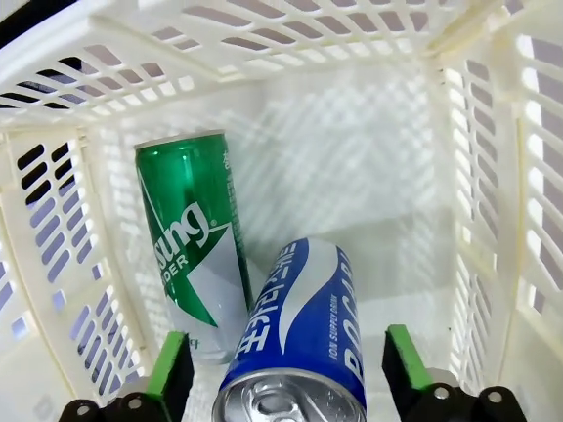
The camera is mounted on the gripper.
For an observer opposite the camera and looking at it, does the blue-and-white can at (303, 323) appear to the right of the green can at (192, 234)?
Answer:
no
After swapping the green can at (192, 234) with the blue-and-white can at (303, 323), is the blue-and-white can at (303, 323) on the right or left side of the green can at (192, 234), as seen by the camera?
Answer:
left
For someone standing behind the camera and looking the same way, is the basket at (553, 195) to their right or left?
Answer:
right
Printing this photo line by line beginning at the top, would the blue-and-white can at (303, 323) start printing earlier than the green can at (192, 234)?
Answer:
no
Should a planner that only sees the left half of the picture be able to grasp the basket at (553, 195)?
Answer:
no
